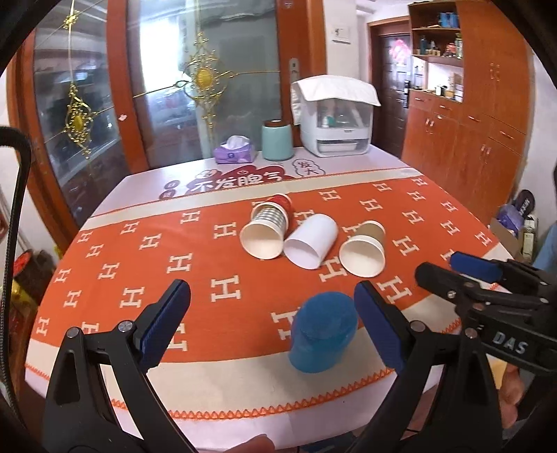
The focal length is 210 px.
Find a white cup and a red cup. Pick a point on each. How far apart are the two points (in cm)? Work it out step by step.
White cup: pixel (312, 240), depth: about 31.6 cm
Red cup: pixel (281, 203), depth: about 40.0 cm
Offset in the image plane: about 7.5 cm
Depth offset = 40.0 - 31.6 = 8.4 cm
Distance = sqrt(offset in the image plane^2 + depth offset^2) = sqrt(7.5^2 + 8.4^2) = 11.3 cm
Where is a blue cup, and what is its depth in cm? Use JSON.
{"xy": [322, 335], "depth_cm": 15.9}
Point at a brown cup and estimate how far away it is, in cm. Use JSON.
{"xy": [364, 249], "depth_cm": 30.9}
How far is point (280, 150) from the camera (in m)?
0.705
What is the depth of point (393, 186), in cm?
54.9
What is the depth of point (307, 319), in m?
0.170
